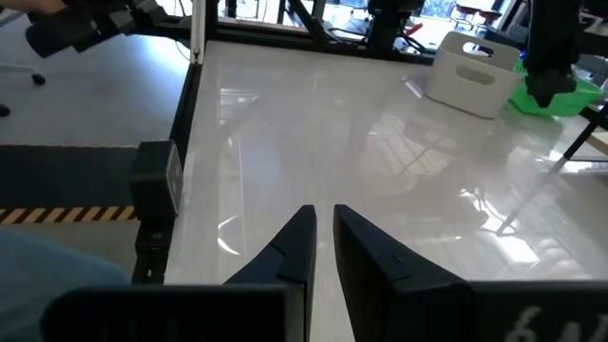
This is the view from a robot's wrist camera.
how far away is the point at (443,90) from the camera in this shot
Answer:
1.7 feet.
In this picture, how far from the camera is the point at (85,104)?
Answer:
5.4 feet.
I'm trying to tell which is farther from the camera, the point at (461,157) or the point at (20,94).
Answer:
The point at (20,94).
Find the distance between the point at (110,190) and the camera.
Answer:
4.1 feet.
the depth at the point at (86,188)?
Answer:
4.1 feet.
